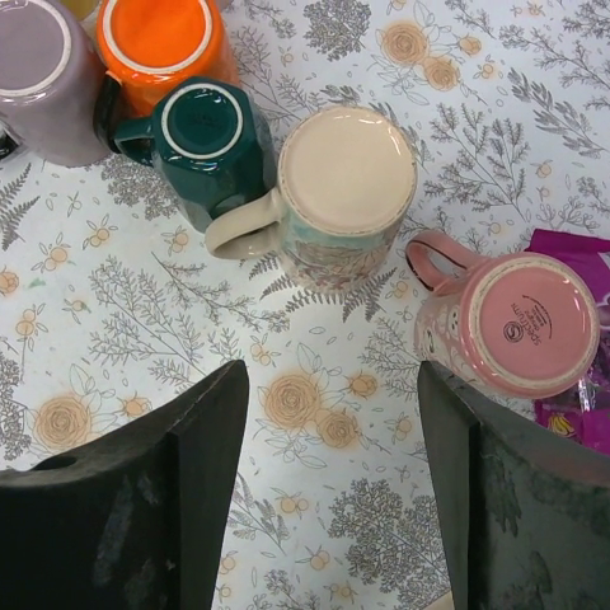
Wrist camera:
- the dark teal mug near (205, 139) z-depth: 11 inches
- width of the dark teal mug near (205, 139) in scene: 3 inches
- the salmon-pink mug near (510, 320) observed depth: 11 inches
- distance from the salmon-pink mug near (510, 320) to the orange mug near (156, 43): 11 inches
